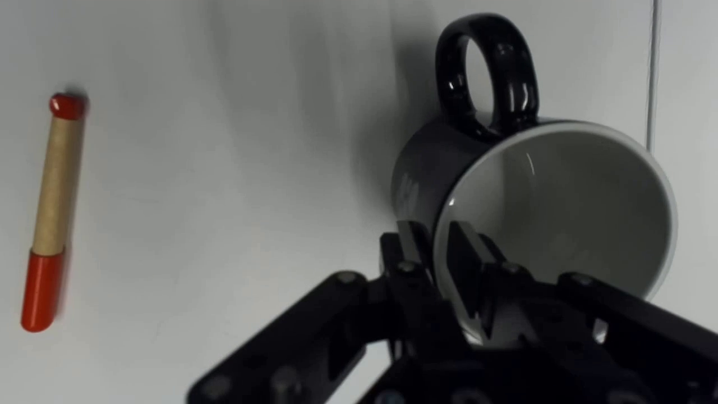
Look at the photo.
what is distance between the flat white table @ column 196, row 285 and the thin red-and-tan cylindrical pen @ column 54, row 202
(A) 5 inches
(B) 7 inches
(C) 3 inches
(D) 10 inches
Answer: C
What is the longest measurement of the thin red-and-tan cylindrical pen?
(A) 5 inches
(B) 12 inches
Answer: A
Find the distance between the thin red-and-tan cylindrical pen and the camera.
(A) 9 inches
(B) 4 inches
Answer: A
